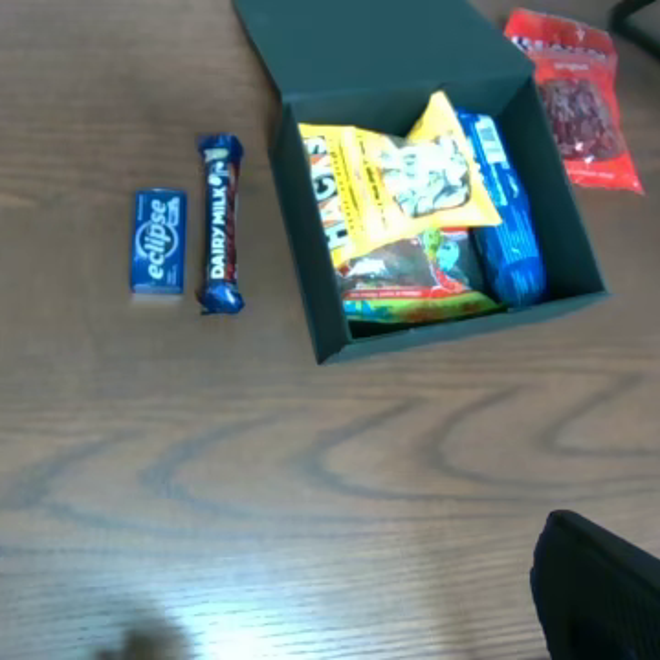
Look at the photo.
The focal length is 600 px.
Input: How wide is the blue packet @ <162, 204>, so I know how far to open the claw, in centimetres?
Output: About 4cm
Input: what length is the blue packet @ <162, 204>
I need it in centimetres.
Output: About 8cm
